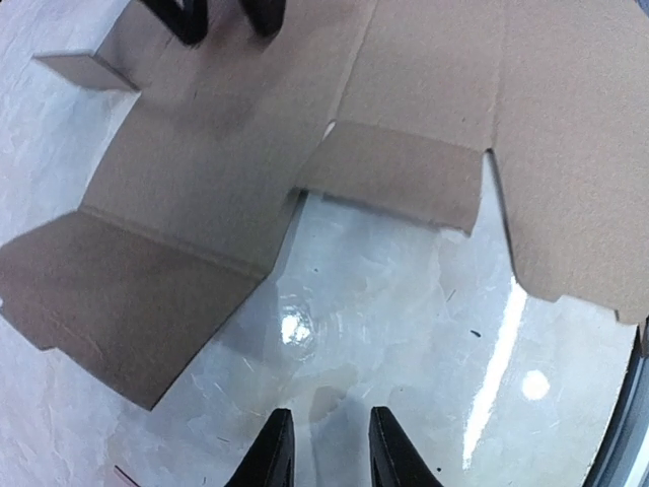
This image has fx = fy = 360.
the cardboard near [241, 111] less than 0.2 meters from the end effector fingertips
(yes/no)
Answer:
Yes
